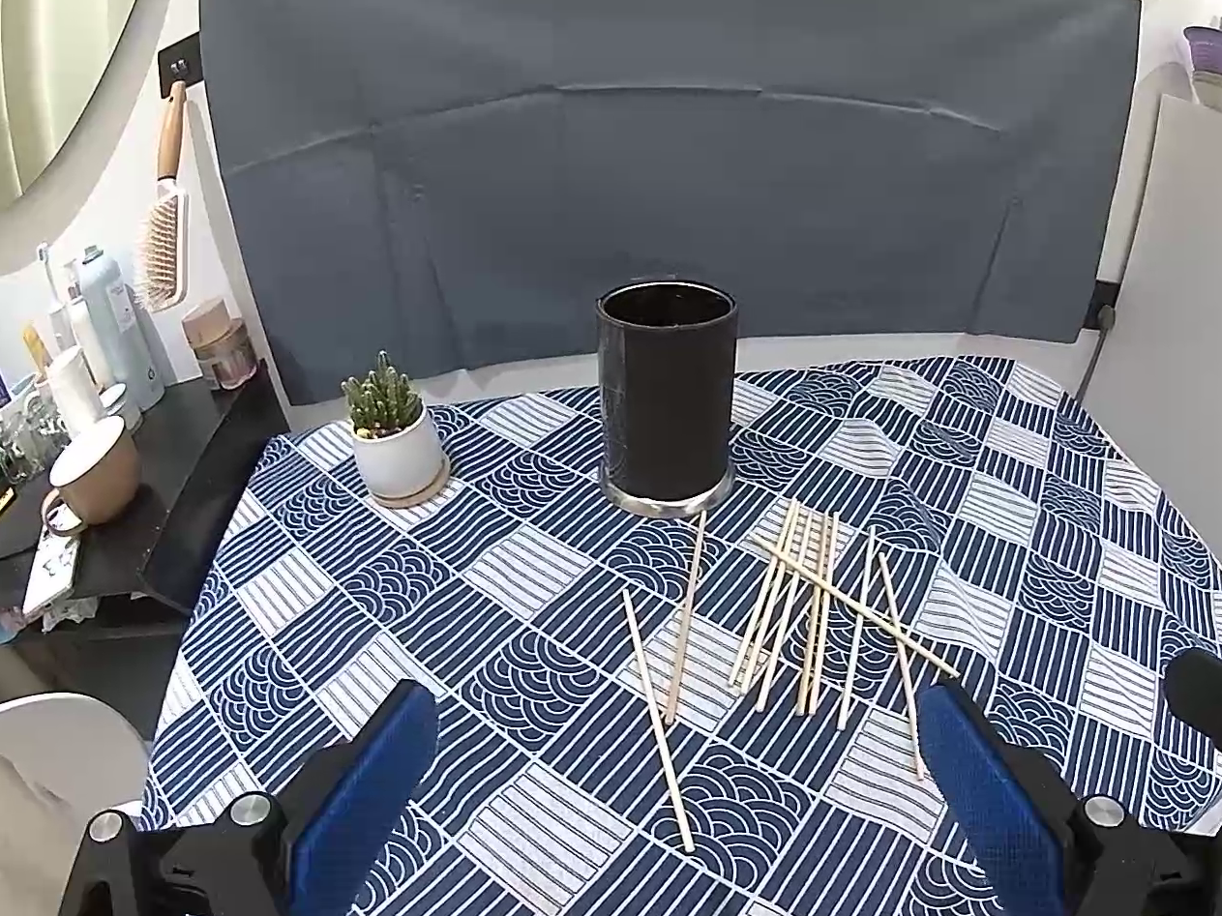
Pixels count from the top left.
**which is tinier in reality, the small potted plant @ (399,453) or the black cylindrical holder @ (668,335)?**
small potted plant

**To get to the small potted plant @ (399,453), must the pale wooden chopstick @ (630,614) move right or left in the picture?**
left

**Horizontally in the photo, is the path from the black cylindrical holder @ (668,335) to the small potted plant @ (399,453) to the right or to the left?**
left

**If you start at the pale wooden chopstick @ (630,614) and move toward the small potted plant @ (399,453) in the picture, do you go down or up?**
up

